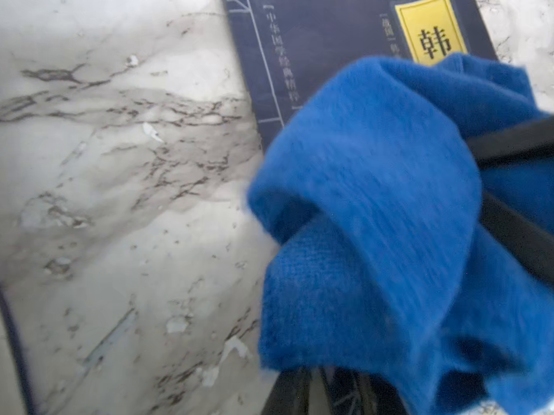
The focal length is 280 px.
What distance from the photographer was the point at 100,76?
10.9 centimetres

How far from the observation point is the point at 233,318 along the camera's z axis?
0.098 meters

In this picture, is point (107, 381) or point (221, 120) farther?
point (221, 120)

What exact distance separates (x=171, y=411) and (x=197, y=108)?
94mm

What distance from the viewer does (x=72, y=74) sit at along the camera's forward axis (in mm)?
107

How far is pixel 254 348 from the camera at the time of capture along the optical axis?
9.7cm

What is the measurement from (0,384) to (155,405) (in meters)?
0.038

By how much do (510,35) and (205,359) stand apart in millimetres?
247

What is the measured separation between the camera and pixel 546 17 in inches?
6.86

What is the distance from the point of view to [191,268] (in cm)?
10.0

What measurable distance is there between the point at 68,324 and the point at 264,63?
106 millimetres

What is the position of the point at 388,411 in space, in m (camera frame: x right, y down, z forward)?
(0.026, 0.044, 0.063)

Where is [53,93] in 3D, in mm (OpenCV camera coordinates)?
(-73, -36, 105)

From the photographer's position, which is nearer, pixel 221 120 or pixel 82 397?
pixel 82 397

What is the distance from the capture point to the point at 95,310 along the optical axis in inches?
3.71

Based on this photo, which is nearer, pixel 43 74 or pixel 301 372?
pixel 301 372

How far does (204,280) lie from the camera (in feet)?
0.327

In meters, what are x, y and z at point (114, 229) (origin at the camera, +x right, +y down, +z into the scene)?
(-0.050, 0.006, 0.099)

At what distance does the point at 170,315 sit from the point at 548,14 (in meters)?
0.310

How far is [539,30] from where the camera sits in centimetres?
16.9

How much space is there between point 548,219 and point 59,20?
0.568 ft
